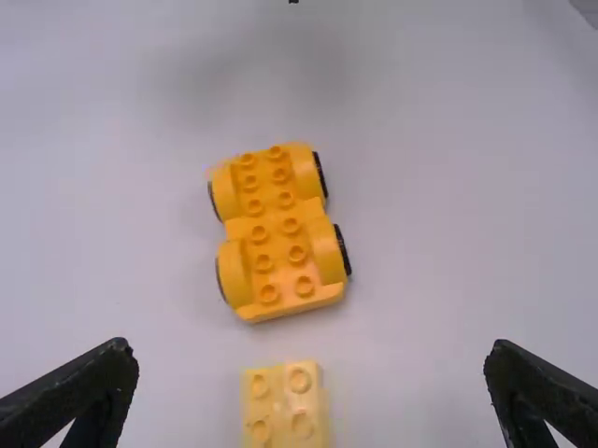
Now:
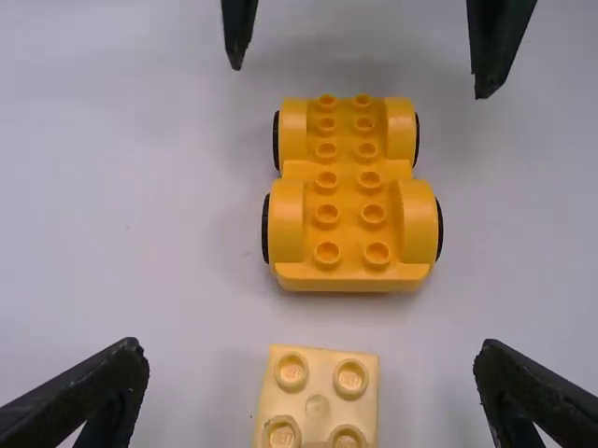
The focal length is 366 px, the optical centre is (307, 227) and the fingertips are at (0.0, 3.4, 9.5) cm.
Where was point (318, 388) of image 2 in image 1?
[278, 392]
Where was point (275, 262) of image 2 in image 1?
[233, 308]
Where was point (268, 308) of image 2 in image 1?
[238, 339]
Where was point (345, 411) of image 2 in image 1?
[298, 403]
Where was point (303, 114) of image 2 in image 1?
[229, 179]
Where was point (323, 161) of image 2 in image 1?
[254, 215]
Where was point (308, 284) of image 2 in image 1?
[261, 317]
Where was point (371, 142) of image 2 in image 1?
[286, 189]
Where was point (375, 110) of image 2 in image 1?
[285, 159]
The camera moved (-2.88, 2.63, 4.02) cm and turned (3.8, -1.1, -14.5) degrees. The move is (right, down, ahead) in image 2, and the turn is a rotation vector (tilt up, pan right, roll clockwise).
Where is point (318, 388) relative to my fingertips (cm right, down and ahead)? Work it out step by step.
Same point in image 1: (278, 392)
Lens distortion: small
With the camera's turn undone = (278, 392) rotated by (-3.8, 1.1, 14.5) degrees = (240, 409)
Shift in x = 240 − 318 = -78 px
Pixels from centre = 240 − 307 = -67 px
Depth = (focal length × move right − pixels from centre × move ahead) / shift = (366 × (-2.88) − (-67) × 4.02) / (-78) = (-1054.08 − (-269.34)) / (-78) = -784.74 / (-78) = 10.1 cm
Right of the camera = (x − centre x) × depth / focal length = (318 − 307) × 10.1 / 366 = 0.3 cm
Down from the camera = (y − centre y) × depth / focal length = (388 − 227) × 10.1 / 366 = 4.4 cm
From the fingertips = (right, down, depth) − fingertips = (0.3, 4.4, 10.1) − (0.0, 3.4, 9.5) = (0.3, 1.0, 0.6) cm
Between the fingers? maybe
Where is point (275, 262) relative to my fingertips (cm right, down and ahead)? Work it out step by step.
Same point in image 1: (233, 308)
Lens distortion: small
With the camera's turn undone = (233, 308) rotated by (-3.8, 1.1, 14.5) degrees = (218, 313)
Shift in x = 218 − 275 = -57 px
Pixels from centre = 218 − 307 = -89 px
Depth = (focal length × move right − pixels from centre × move ahead) / shift = (366 × (-2.88) − (-89) × 4.02) / (-57) = (-1054.08 − (-357.78)) / (-57) = -696.3 / (-57) = 12.2 cm
Right of the camera = (x − centre x) × depth / focal length = (275 − 307) × 12.2 / 366 = -1.1 cm
Down from the camera = (y − centre y) × depth / focal length = (262 − 227) × 12.2 / 366 = 1.2 cm
From the fingertips = (right, down, depth) − fingertips = (-1.1, 1.2, 12.2) − (0.0, 3.4, 9.5) = (-1.1, -2.2, 2.7) cm
Between the fingers? no
